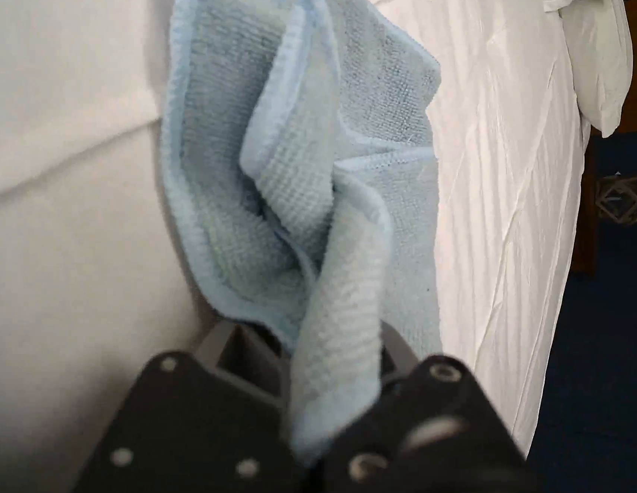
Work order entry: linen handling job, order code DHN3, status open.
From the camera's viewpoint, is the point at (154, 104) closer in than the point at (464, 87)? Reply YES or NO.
YES
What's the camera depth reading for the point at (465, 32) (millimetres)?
~261 mm
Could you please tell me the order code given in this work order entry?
The order code is DHN3.
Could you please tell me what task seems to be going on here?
A gripper seems to be picking up or handling a light blue cloth on a bed.
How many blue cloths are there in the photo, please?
One blue cloth.
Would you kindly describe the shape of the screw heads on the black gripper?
The screw heads are round.
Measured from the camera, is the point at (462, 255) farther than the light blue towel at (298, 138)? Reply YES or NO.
YES
